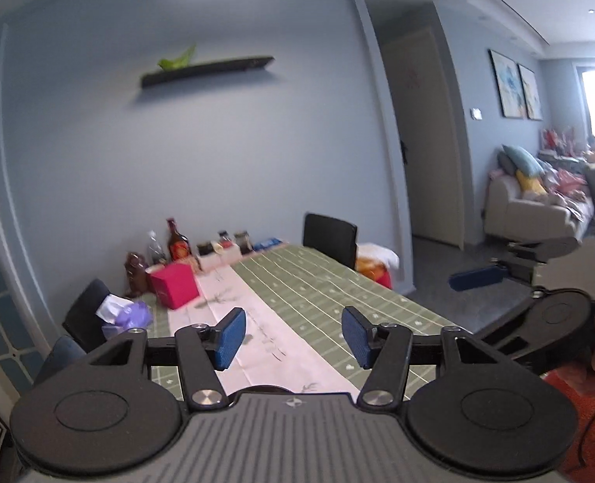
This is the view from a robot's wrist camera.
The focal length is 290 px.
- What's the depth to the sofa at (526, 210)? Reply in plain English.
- 1.98 metres from the camera.
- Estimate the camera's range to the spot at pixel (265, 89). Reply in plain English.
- 1.29 metres.
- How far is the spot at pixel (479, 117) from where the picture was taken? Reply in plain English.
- It's about 2.14 metres away.
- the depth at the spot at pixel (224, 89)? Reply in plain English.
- Close to 1.21 metres.
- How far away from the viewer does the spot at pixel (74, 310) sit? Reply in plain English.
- Roughly 0.71 metres.
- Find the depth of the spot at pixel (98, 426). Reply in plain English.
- Its depth is about 0.04 metres.
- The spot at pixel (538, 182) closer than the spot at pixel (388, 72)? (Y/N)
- Y
